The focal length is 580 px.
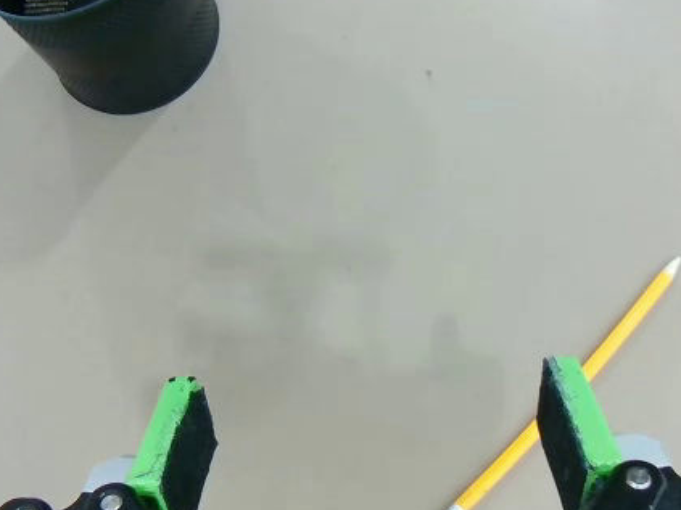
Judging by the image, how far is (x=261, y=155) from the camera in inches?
9.79

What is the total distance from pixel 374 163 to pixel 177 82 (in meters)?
0.093

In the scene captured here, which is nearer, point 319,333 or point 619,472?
point 619,472

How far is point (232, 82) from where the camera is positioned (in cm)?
25.0

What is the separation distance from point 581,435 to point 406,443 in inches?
6.09

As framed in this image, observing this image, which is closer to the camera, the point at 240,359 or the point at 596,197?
the point at 240,359

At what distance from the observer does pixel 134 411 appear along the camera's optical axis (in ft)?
0.774

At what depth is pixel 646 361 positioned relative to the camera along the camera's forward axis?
0.850ft

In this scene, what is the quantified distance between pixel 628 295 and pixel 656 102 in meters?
0.104

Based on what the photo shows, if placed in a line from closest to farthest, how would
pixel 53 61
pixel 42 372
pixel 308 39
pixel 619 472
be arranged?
pixel 619 472 → pixel 53 61 → pixel 42 372 → pixel 308 39

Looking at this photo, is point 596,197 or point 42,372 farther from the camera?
point 596,197

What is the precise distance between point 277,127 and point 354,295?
0.262ft

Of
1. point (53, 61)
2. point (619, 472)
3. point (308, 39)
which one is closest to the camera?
point (619, 472)

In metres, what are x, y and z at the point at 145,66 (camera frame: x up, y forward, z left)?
(0.071, 0.207, 0.075)

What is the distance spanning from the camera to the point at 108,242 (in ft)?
0.787

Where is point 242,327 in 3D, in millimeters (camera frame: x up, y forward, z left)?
(-30, 243, 41)

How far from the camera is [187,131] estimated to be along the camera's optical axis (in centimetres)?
24.7

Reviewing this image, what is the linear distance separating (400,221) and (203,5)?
0.403 feet

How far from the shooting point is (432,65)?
0.259m

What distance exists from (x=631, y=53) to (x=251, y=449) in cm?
27.2

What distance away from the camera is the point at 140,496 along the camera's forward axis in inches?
3.80

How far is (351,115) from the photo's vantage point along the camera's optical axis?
0.254 m

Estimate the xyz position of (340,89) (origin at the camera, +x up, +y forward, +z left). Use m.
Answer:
(0.074, 0.254, 0.000)
